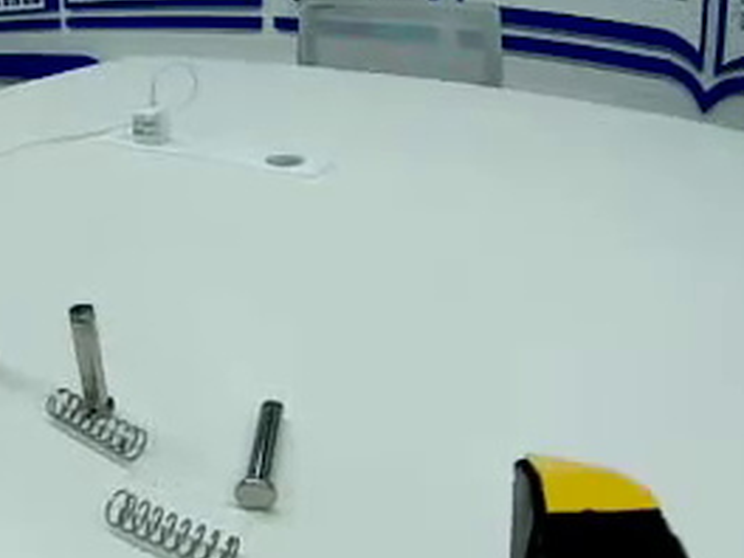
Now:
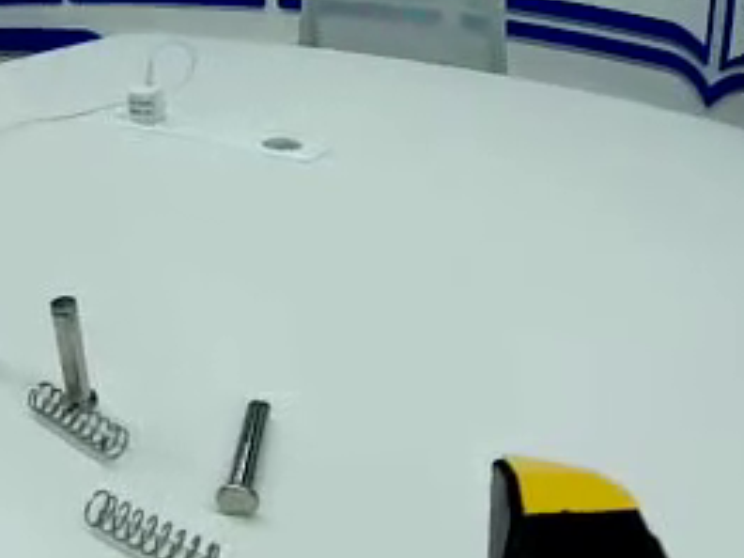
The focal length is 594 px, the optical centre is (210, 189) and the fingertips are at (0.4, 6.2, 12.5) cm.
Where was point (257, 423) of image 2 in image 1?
[271, 423]
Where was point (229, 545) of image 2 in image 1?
[248, 538]
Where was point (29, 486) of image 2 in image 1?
[46, 489]
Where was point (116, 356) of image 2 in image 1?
[132, 361]
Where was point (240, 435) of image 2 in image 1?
[256, 434]
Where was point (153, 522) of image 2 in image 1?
[172, 520]
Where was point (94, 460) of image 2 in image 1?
[113, 462]
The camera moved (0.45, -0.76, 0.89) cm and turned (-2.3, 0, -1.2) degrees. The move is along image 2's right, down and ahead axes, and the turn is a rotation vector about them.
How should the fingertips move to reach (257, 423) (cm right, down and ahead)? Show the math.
In image 1: (271, 423)
Lens distortion: small
Corrected for the turn = (271, 423) rotated by (2.3, 0, 1.2) degrees = (266, 397)
Parallax in y = 397 - 423 = -26 px
Pixels from centre = 397 - 189 = 208 px
Depth = (focal length · move down - pixels from centre · move ahead) / parallax = (594 · (-0.76) - 208 · 0.89) / (-26) = (-451.44 - 185.12) / (-26) = -636.56 / (-26) = 24.5 cm
Right of the camera ≈ 2.0 cm
Down from the camera ≈ 10.2 cm
From the fingertips = (right, down, depth) - fingertips = (2.0, 10.2, 24.5) - (0.4, 6.2, 12.5) = (1.6, 4.0, 12.0) cm
Between the fingers? no
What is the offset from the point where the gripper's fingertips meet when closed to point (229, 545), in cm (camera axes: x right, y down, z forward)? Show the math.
In image 1: (248, 538)
Lens distortion: large, but it has little effect on this depth
Corrected for the turn = (248, 538) rotated by (2.3, 0, 1.2) degrees = (240, 507)
Parallax in y = 507 - 545 = -38 px
Pixels from centre = 507 - 189 = 318 px
Depth = (focal length · move down - pixels from centre · move ahead) / parallax = (594 · (-0.76) - 318 · 0.89) / (-38) = (-451.44 - 283.02) / (-38) = -734.46 / (-38) = 19.3 cm
Right of the camera ≈ 0.7 cm
Down from the camera ≈ 13.3 cm
From the fingertips = (right, down, depth) - fingertips = (0.7, 13.3, 19.3) - (0.4, 6.2, 12.5) = (0.3, 7.1, 6.8) cm
Between the fingers? no
